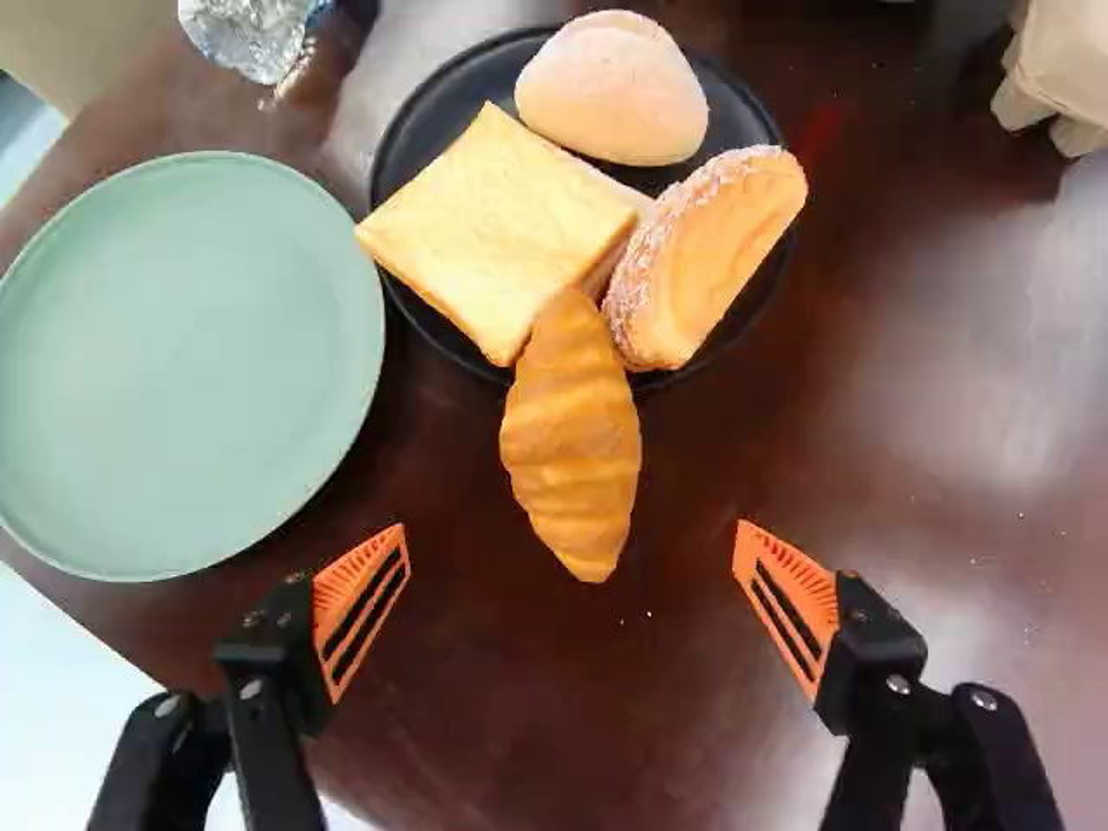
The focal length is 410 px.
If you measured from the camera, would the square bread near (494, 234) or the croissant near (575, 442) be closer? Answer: The croissant sits closer.
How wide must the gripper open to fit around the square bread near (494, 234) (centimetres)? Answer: 11.6 cm or so.
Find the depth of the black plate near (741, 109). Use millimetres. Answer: It's about 264 mm away.
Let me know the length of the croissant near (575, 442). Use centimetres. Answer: Roughly 14.1 cm.
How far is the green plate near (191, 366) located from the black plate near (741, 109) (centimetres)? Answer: ~37.6 cm
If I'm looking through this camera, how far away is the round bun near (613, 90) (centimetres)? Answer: The depth is 22.3 cm.
